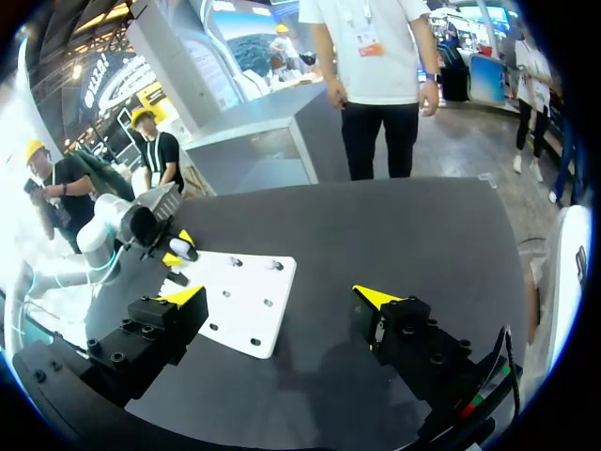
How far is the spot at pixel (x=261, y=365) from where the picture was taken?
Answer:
213 mm
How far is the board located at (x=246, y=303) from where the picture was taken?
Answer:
282 mm
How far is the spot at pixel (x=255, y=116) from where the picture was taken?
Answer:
992 mm
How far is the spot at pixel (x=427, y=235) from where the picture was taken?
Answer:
241 mm
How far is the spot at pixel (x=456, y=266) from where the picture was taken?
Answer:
191 mm
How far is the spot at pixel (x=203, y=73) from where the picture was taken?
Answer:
2291 mm
